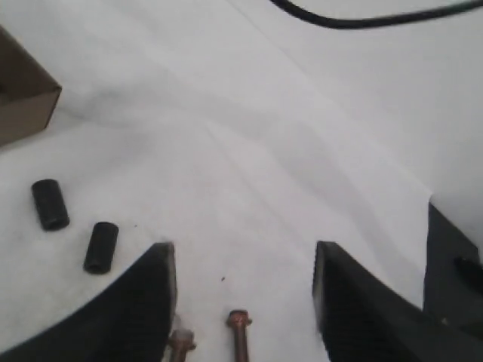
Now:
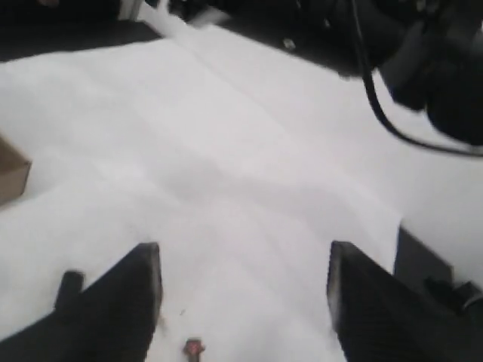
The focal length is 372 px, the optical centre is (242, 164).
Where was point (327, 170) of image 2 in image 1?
[375, 113]
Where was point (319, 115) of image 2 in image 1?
[373, 48]
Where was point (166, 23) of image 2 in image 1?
out of view
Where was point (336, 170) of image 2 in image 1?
[383, 114]
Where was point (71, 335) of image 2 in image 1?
on the gripper
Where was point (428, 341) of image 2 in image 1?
on the gripper
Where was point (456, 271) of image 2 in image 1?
out of view
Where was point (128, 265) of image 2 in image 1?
on the gripper
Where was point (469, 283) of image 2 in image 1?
out of view
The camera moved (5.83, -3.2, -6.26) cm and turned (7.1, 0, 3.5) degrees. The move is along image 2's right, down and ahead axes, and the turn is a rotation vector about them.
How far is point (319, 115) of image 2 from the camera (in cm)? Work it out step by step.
In image 1: (373, 48)
Lens distortion: small
With the camera's turn undone = (373, 48) rotated by (-7.1, 0, -3.5) degrees = (363, 89)
Parallax in x = 363 - 319 = 44 px
Pixels from centre = 363 - 242 = 121 px
Depth = (focal length * move right - pixels from centre * move ahead) / parallax = (372 * 5.83 - 121 * (-6.26)) / 44 = (2168.76 - (-757.46)) / 44 = 2926.22 / 44 = 66.5 cm
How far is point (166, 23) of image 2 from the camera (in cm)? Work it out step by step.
In image 1: out of view, so can't triangulate
Estimated depth ≈ 75.2 cm
